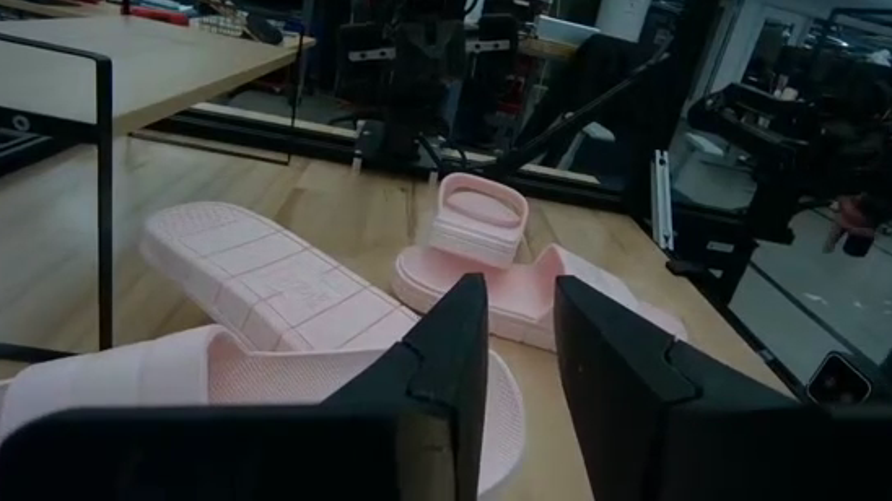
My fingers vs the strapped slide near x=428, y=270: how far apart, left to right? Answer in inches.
left by 1.9
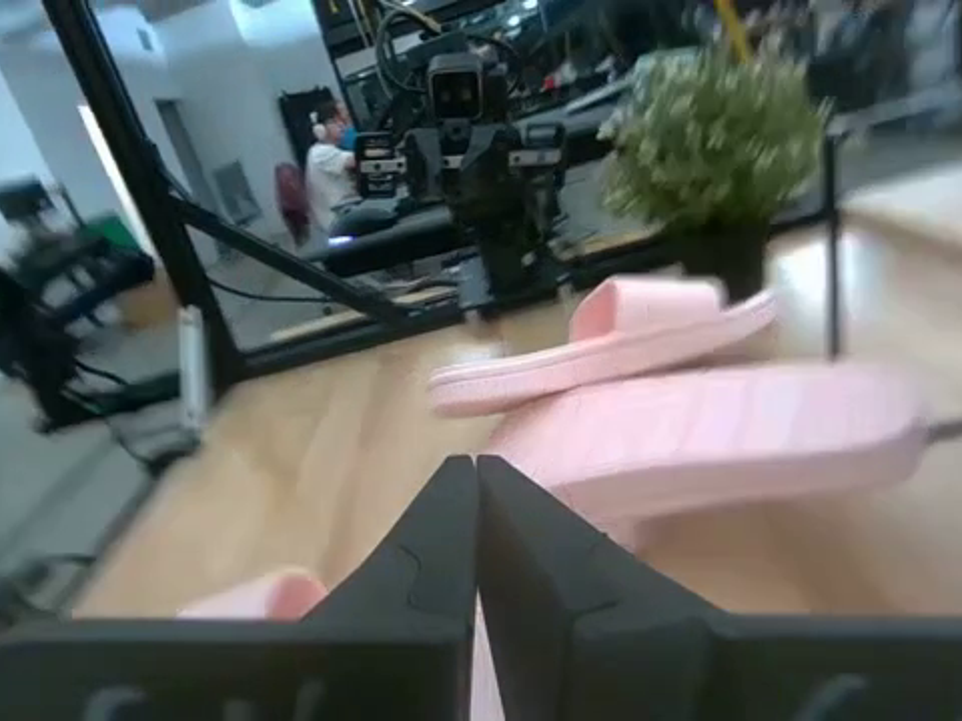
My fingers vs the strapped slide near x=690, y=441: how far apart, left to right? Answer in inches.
right by 4.6
